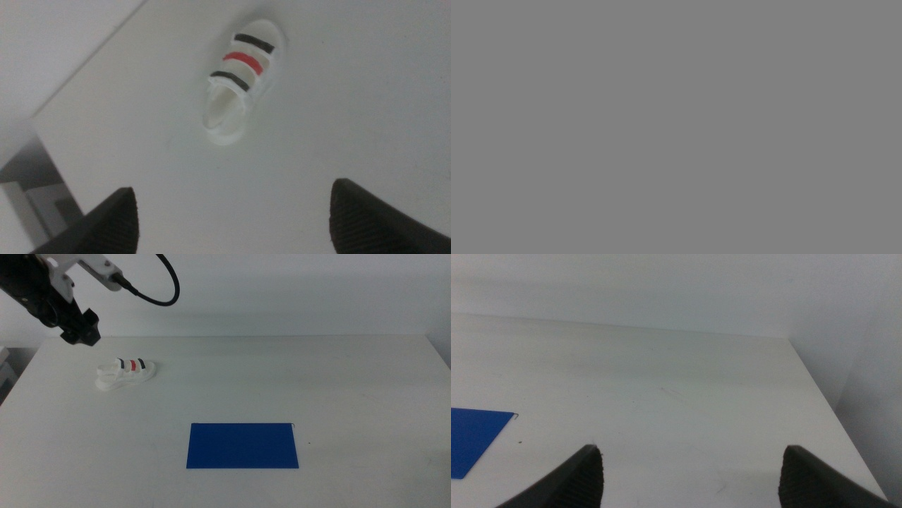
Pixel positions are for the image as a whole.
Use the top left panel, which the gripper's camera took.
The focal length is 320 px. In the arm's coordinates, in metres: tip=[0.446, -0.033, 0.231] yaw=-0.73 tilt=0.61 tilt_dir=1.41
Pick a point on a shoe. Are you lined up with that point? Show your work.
Shoe: pixel (238, 86)
Spot straight below the gripper: (307, 178)
Offset right in the image ~ -0.046 m
Offset up in the image ~ 0.085 m
Image right, in the arm's axes = (cos(yaw), sin(yaw)) = (cos(-0.73), sin(-0.73)) = (0.745, -0.667)
Image up, in the arm's axes = (-sin(yaw), cos(yaw)) = (0.667, 0.745)
Move = offset right * image right + offset up * image up = -0.046 * (0.745, -0.667) + 0.085 * (0.667, 0.745) = (0.022, 0.094) m
New position = tip + move = (0.446, -0.033) + (0.022, 0.094) = (0.468, 0.061) m
Distance to move = sqrt(0.022**2 + 0.094**2) = 0.097 m
Lined up (within 0.02 m)? 0.097 >= 0.02, so no
